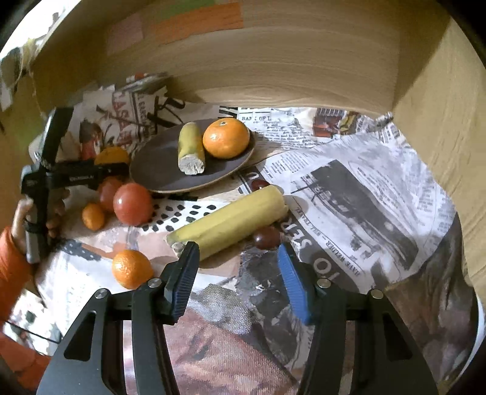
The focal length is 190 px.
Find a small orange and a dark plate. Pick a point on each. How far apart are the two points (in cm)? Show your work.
Small orange: pixel (227, 137), depth ~ 22.7 cm
Dark plate: pixel (154, 167), depth ~ 26.4 cm
Difference across the image ~ 11.8 cm
Depth difference = 26.4 - 22.7 = 3.7 cm
Straight-line distance = sqrt(difference across the image**2 + depth difference**2) = sqrt(11.8**2 + 3.7**2) = 12.4 cm
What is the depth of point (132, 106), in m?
0.299
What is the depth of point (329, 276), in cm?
12.8
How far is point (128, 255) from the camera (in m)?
0.133
